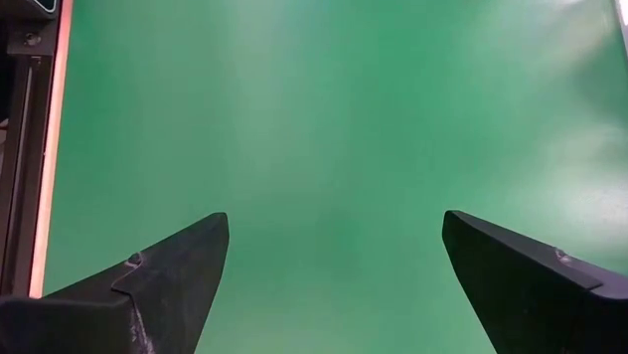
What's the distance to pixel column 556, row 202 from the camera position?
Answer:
approx. 224 millimetres
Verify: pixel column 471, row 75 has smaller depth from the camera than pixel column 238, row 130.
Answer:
no
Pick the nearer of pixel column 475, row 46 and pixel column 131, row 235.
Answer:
pixel column 131, row 235
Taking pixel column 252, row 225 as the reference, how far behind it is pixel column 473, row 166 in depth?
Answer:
approx. 31 millimetres
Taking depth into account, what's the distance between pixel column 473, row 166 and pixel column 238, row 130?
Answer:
approx. 157 millimetres
